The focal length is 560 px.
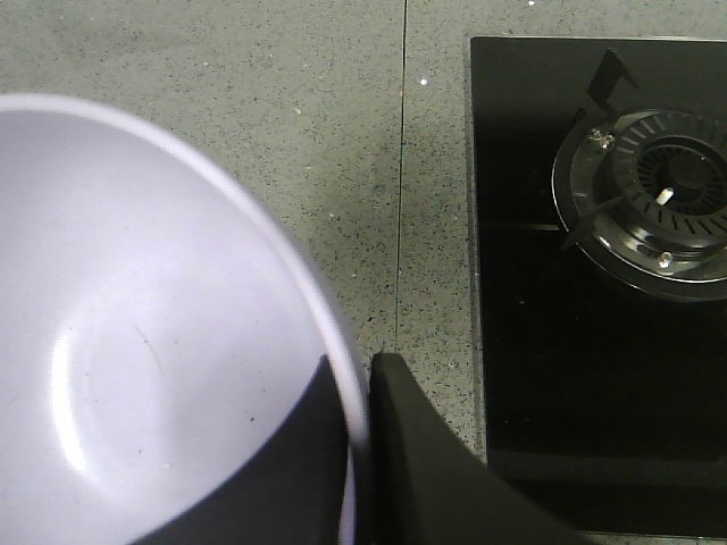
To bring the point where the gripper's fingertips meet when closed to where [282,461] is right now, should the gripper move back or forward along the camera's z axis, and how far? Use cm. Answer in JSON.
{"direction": "back", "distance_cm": 4.5}

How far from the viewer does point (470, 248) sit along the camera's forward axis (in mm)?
415

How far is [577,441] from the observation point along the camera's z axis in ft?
1.16

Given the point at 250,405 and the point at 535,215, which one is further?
the point at 535,215

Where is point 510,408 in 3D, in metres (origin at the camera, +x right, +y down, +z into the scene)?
(0.096, 0.099, 0.364)

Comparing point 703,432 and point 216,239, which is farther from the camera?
point 703,432

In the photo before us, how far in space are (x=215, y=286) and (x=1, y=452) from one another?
3.00 inches

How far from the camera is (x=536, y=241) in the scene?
0.42 meters

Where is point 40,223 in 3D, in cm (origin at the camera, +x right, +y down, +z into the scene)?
(-8.8, -0.9, 15.4)

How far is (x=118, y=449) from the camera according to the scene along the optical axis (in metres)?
0.16

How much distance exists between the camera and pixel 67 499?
0.16 metres

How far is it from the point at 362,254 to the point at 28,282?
27.2cm

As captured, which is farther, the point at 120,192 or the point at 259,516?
the point at 120,192

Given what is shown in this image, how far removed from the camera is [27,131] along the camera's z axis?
129 millimetres

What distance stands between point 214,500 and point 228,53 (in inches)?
20.09

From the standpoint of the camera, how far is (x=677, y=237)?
0.39m

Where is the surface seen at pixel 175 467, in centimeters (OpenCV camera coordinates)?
(-5.2, 5.9, 15.6)

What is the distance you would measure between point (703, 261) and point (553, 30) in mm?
252

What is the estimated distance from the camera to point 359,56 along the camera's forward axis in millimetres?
509

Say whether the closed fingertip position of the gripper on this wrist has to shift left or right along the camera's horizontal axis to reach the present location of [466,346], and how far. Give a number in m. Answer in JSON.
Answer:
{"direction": "right", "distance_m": 0.071}

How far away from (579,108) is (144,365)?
42.9cm

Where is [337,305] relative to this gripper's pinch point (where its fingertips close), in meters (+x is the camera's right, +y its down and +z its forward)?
(-0.005, -0.021, -0.016)

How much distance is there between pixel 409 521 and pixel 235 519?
19 mm

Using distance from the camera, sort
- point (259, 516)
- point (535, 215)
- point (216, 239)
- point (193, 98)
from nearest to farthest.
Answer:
point (259, 516), point (216, 239), point (535, 215), point (193, 98)

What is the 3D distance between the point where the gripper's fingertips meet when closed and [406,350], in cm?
26.3

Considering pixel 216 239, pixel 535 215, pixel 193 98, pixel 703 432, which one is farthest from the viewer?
pixel 193 98

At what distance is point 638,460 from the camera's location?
1.145 ft
